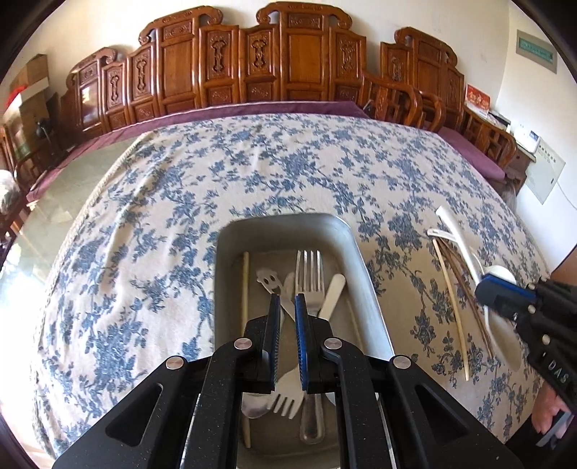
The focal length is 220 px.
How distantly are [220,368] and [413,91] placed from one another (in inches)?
36.30

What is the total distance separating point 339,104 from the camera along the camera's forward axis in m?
0.993

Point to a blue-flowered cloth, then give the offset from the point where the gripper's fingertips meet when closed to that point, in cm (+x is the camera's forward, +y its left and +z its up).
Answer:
(180, 201), offset (17.0, 16.2, 10.0)

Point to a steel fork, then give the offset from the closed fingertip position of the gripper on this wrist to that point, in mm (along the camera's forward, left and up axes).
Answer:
(309, 277), offset (91, -22, 2)

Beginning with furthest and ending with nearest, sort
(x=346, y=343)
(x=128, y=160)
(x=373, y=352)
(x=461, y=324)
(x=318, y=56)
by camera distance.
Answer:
(x=318, y=56) → (x=128, y=160) → (x=461, y=324) → (x=373, y=352) → (x=346, y=343)

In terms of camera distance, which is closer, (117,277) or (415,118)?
(117,277)

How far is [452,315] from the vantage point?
0.197 metres

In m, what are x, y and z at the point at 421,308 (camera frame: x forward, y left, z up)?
(0.204, -0.146, -0.069)

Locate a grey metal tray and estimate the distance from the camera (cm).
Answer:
(364, 274), 17.1 cm

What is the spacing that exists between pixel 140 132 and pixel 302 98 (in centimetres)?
87.5

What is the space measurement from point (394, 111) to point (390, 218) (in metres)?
0.754

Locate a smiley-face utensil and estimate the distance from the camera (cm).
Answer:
(268,279), 21.5 cm

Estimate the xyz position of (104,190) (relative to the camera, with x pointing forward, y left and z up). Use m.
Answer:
(0.328, 0.377, 0.113)

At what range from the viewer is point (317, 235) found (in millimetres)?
227

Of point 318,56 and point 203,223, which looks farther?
point 318,56

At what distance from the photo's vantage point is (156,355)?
6.51 inches

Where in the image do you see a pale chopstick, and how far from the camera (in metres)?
(245, 288), 0.213 metres

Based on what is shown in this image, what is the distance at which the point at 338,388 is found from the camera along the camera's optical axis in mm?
63

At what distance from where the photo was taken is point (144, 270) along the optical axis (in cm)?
22.5

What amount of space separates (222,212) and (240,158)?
144 mm

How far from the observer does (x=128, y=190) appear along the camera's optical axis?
32.4cm

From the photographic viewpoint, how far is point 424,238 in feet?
0.884
